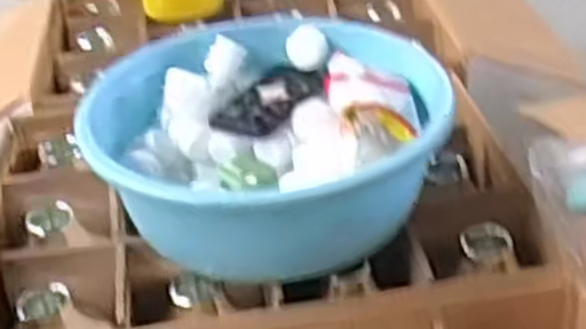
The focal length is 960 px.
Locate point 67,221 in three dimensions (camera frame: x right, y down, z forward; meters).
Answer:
(-0.246, 0.062, 1.073)

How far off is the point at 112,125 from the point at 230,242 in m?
0.19

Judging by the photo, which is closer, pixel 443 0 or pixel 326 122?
pixel 326 122

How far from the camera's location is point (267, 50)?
3.710 feet

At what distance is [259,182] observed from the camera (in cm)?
95.8

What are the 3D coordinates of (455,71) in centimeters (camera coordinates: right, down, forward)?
(22.9, -13.1, 134.2)

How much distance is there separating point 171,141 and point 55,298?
0.657ft

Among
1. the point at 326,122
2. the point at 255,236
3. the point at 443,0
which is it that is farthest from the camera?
the point at 443,0

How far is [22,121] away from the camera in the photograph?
4.156 feet

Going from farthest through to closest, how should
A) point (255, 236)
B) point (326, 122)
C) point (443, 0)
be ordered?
point (443, 0) → point (326, 122) → point (255, 236)

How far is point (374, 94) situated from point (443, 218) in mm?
214

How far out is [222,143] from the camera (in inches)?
40.49

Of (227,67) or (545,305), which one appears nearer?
(545,305)

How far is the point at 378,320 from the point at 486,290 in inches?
4.49

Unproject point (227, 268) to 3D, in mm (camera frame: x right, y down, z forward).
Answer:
(-62, 98, 928)

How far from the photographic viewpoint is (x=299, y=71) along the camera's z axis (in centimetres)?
109.1

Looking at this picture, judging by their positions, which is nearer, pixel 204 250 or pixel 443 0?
pixel 204 250

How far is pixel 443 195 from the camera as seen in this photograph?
1.12 m

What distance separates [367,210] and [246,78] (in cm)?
27.3

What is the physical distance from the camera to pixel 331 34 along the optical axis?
3.600 ft

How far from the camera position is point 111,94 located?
1013mm

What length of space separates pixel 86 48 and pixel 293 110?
1.792 ft

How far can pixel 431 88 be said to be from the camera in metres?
1.00
